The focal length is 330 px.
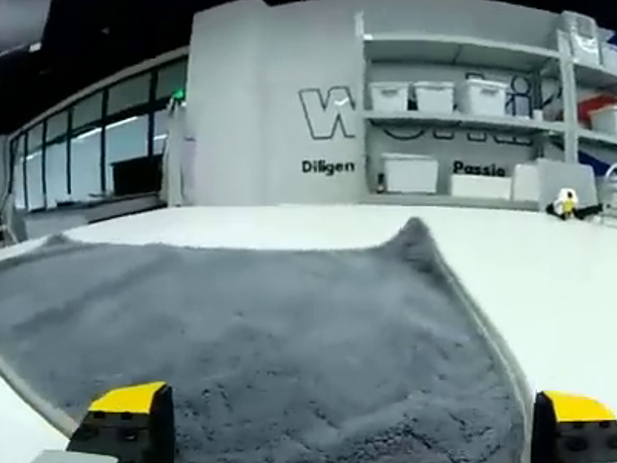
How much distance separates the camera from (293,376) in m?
0.149

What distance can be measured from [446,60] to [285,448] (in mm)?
2824

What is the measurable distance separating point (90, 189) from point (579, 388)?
17.781 ft

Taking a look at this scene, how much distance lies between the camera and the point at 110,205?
7.292ft

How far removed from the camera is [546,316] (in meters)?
0.186

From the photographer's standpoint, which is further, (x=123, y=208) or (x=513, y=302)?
(x=123, y=208)

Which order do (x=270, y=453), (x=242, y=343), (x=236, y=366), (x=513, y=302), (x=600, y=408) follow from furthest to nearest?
(x=513, y=302) > (x=242, y=343) > (x=236, y=366) > (x=270, y=453) > (x=600, y=408)

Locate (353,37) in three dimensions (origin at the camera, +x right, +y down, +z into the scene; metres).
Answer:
(0.350, -1.756, 2.537)

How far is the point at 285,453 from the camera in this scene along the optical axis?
98mm

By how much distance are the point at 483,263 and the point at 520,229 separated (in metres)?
0.306

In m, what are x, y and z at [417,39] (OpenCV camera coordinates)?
(0.706, -1.342, 1.863)

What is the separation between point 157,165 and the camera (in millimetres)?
3374

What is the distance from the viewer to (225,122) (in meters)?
2.733

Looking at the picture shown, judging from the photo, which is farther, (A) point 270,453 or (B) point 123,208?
(B) point 123,208

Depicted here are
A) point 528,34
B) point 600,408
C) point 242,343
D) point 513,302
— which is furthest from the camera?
point 528,34

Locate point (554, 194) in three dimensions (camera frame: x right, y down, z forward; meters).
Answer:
(1.438, -0.241, 1.509)

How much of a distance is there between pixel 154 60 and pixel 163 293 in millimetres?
4485

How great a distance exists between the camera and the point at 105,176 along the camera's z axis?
4.050 meters

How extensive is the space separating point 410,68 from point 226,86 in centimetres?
161.2

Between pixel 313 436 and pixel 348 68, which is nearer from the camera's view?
pixel 313 436

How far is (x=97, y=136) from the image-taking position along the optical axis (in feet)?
13.142

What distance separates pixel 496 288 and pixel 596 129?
112.45 inches

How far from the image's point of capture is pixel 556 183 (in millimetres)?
1522
